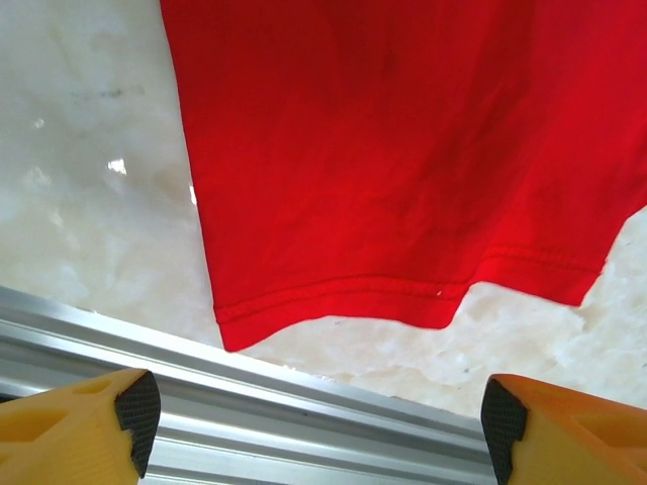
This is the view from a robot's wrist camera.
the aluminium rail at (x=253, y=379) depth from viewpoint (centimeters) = 17.3
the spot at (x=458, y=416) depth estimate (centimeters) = 22.1
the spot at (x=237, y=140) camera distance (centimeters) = 11.5
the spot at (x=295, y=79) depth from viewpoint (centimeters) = 11.0
